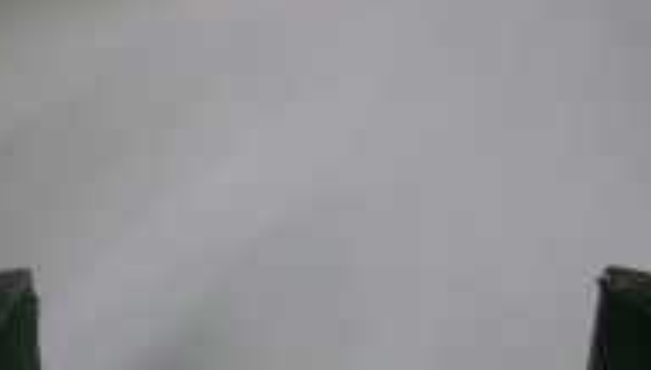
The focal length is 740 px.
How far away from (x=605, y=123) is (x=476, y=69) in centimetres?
4.2

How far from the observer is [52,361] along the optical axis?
0.14 meters

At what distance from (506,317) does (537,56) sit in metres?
0.09

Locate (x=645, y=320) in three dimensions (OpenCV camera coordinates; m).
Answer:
(0.037, 0.016, 0.087)

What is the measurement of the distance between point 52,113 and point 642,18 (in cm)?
19.8

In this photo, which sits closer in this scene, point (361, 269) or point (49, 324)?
point (49, 324)

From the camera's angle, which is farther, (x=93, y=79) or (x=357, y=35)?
(x=357, y=35)

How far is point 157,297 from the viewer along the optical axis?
154 millimetres

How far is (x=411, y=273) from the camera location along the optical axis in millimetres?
179

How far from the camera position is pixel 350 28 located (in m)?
0.22

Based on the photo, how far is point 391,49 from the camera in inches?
8.61

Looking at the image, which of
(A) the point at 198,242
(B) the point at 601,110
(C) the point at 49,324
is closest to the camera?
(C) the point at 49,324

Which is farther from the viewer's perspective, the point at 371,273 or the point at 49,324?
the point at 371,273

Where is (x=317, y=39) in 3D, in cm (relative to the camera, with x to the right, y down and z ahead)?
(-0.3, -4.0, 21.1)

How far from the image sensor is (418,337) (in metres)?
0.17

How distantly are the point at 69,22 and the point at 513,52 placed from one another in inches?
5.15

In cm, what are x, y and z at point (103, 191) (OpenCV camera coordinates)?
(-5.0, 0.1, 16.3)

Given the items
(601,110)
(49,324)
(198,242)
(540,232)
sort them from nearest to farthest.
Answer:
(49,324) < (198,242) < (540,232) < (601,110)

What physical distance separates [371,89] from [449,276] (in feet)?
0.19

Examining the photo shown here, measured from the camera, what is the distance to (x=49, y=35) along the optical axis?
0.595ft

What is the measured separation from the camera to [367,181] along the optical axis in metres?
0.19

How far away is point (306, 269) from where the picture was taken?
16.9 cm

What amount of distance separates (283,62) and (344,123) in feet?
0.08
